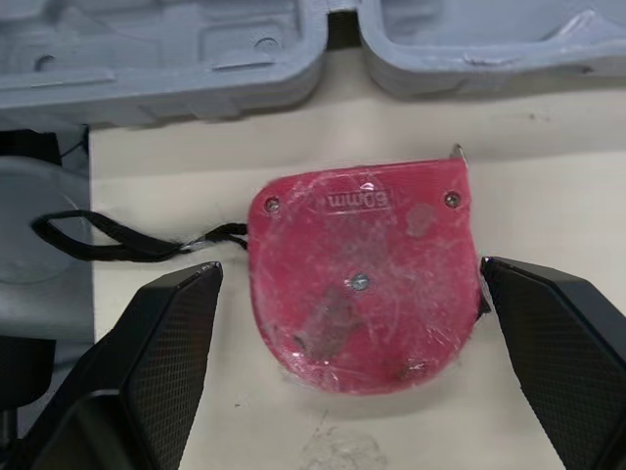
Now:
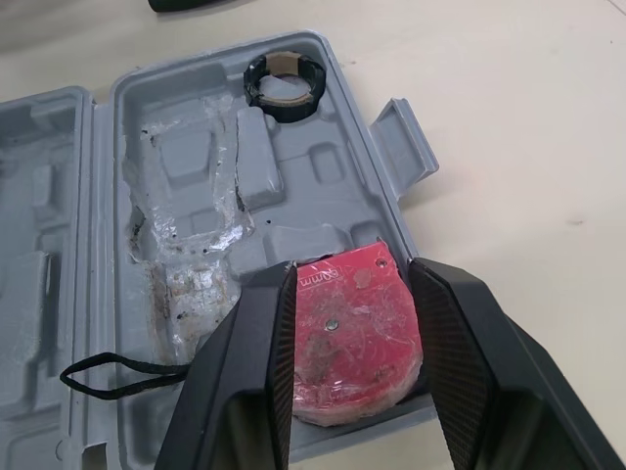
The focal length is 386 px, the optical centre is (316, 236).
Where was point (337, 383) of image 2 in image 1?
moved
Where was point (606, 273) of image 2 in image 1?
out of view
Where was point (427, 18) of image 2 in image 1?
out of view
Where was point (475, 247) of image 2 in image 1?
out of view
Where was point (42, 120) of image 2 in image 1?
out of view
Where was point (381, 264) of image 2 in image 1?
moved
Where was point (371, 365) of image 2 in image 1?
moved
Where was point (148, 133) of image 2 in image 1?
out of view
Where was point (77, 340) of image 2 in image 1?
out of view
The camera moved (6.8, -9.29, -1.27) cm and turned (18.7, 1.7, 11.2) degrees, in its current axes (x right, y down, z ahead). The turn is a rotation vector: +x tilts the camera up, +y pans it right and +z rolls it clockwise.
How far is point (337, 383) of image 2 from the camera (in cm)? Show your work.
Match in image 1: it moved, so can't triangulate
Depth ≈ 12.8 cm
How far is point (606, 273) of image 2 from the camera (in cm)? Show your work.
Match in image 1: out of view, so can't triangulate
Depth ≈ 16.2 cm
